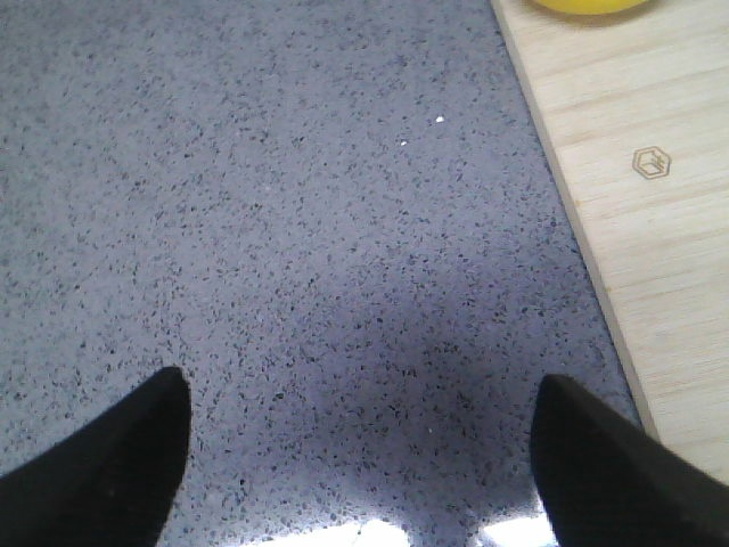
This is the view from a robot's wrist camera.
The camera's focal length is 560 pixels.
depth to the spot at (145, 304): 296 mm
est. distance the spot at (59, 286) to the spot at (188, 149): 101 mm
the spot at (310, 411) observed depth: 269 mm
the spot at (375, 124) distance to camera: 312 mm
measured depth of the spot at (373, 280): 285 mm
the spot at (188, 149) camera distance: 322 mm
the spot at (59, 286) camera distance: 306 mm
